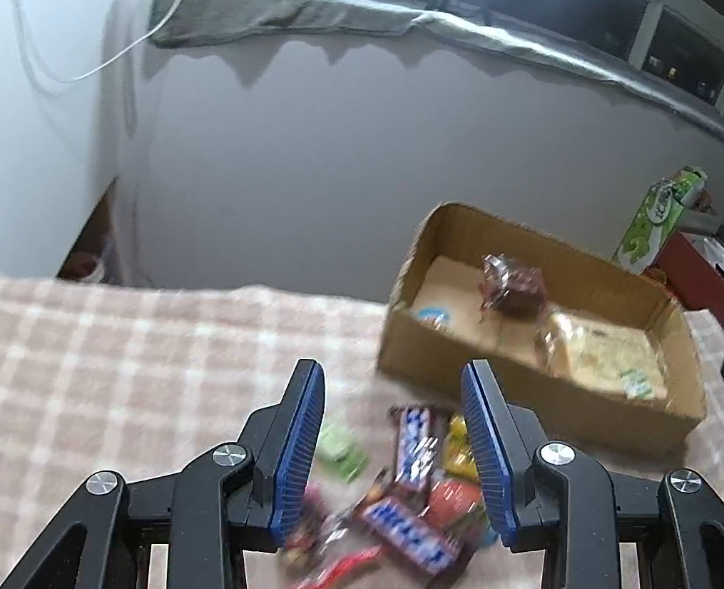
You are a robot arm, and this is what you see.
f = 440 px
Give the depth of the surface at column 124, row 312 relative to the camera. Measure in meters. 0.303 metres
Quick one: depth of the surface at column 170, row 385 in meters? 0.272 metres
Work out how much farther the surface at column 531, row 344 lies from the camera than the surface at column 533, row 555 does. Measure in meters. 0.135 metres
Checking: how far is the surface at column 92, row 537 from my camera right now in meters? 0.056 metres
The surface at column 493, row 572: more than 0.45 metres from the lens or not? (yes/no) No
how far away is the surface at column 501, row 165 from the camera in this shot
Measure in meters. 0.755 metres
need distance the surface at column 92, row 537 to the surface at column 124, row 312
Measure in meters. 0.284 metres
